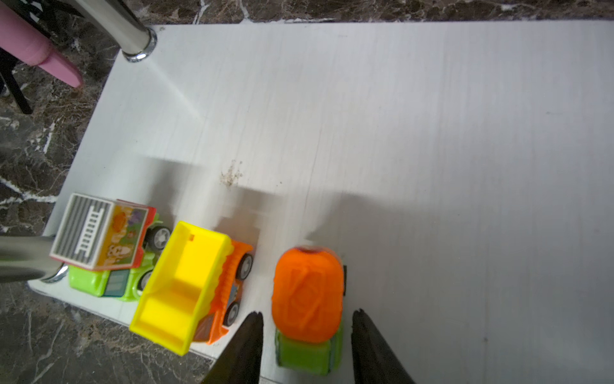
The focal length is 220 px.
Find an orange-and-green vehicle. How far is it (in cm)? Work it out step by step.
Pixel: (307, 292)
Opposite edges: (271, 309), (342, 313)
Span in pixels = √((342 - 271)² + (313 - 309)²) = 71 px
Actual span ≈ 2.4 cm
Depth = focal length · actual span / span in pixels = 220 · 2.4 / 71 = 7.4 cm
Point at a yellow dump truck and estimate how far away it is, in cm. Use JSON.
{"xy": [186, 282], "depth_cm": 9.2}
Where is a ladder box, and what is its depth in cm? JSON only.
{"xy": [100, 239], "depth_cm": 9.5}
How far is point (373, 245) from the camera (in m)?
0.11
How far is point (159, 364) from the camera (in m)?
0.18
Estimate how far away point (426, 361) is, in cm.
9.4
